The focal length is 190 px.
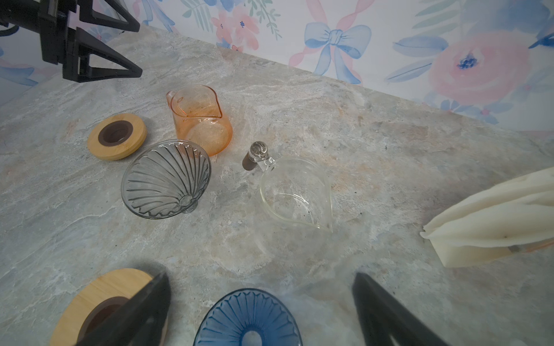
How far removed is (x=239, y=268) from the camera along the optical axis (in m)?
0.27

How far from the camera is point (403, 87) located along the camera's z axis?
0.45 m

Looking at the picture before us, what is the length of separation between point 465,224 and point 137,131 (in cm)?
51.9

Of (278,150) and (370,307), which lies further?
(278,150)

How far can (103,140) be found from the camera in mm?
352

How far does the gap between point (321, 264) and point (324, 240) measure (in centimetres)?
3.2

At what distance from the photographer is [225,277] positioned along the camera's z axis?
26.3 centimetres

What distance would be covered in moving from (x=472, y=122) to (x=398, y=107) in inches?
5.67

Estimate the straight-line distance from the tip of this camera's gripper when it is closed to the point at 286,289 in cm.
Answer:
18.9

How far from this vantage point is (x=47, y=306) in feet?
0.81

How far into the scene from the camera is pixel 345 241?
0.29m

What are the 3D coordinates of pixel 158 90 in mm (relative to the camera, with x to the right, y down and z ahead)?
(-247, -183, 463)

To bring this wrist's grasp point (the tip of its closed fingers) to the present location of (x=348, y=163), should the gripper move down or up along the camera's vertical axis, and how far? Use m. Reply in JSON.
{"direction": "up", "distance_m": 0.067}

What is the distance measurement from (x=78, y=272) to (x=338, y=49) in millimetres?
614

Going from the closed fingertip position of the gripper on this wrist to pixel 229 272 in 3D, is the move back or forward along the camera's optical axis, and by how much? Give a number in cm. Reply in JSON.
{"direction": "forward", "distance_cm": 17.2}

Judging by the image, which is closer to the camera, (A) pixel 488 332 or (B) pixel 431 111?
(A) pixel 488 332

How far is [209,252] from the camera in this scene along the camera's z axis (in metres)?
0.28

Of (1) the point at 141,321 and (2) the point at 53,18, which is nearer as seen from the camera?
(1) the point at 141,321

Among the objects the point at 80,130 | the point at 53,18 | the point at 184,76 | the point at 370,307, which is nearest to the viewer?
the point at 370,307

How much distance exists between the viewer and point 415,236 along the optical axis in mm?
289

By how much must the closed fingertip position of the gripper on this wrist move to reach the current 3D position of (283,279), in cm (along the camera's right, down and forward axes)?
(3.0, 8.4, 16.7)

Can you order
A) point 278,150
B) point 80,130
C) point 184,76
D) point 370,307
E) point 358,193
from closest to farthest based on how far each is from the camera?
point 370,307, point 358,193, point 278,150, point 80,130, point 184,76

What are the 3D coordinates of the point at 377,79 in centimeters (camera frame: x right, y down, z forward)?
(27.3, -20.8, 45.8)

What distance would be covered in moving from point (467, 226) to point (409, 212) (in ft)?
0.23

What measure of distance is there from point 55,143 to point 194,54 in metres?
0.37

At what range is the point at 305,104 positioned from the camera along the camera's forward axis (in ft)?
1.43

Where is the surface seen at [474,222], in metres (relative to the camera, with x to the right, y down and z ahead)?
(0.262, 0.058, 0.238)
